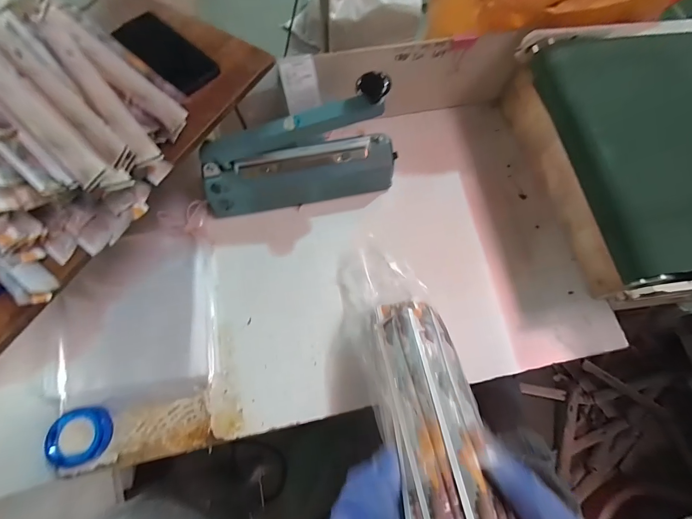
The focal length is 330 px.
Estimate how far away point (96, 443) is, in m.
0.414
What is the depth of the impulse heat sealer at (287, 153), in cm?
50.7
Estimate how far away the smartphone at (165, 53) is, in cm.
47.2
